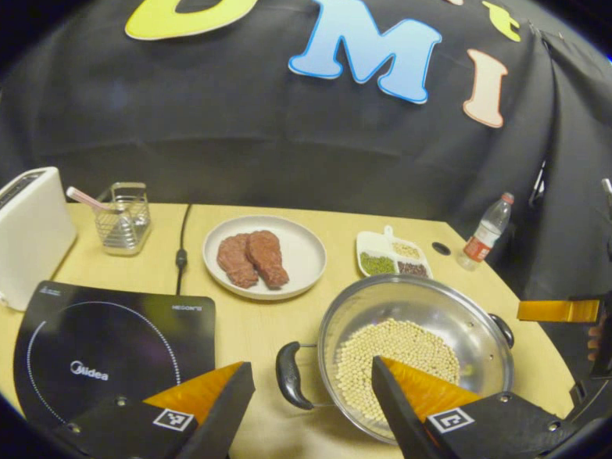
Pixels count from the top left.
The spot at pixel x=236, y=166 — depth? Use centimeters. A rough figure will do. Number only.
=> 52
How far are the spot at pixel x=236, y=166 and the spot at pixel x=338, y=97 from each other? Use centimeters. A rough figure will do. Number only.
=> 28
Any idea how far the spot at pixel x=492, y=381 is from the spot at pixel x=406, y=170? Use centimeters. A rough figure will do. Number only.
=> 59
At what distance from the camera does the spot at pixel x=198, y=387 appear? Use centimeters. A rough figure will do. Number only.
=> 10
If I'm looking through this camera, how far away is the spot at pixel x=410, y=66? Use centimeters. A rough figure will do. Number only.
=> 44
